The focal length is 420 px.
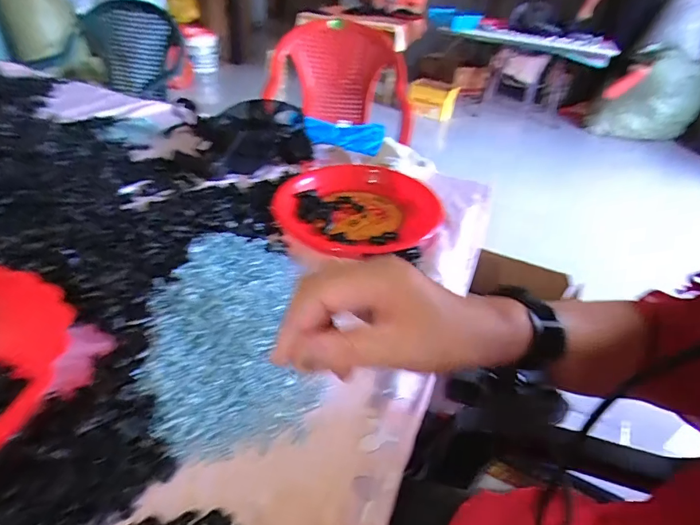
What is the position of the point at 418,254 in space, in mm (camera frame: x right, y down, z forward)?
(98, -12, 595)

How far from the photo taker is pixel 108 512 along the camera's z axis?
30.4 centimetres

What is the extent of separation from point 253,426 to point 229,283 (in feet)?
0.598

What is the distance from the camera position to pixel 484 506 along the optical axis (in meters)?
0.395

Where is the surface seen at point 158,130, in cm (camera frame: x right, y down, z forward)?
(-40.6, -28.0, 88.3)

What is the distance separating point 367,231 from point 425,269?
11.4 centimetres

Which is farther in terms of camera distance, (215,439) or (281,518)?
(215,439)

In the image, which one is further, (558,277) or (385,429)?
(558,277)

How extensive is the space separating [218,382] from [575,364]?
30.5 centimetres

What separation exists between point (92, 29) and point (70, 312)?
1.603m

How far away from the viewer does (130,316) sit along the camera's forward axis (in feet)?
1.497

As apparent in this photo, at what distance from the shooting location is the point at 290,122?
0.872 metres

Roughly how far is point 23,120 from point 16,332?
469 millimetres

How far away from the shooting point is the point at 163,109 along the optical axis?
88.2 cm

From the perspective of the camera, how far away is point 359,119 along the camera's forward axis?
1.613 meters

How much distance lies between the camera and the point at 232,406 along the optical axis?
14.85 inches

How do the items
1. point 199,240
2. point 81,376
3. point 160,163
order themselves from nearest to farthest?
point 81,376 < point 199,240 < point 160,163

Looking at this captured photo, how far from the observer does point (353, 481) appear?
34.4 cm

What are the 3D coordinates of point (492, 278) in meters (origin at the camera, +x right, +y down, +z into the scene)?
(0.388, 0.044, 1.131)

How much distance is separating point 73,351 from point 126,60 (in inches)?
60.12

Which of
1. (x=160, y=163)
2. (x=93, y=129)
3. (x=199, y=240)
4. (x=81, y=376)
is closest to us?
(x=81, y=376)

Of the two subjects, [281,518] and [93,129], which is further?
[93,129]

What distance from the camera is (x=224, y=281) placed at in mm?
499
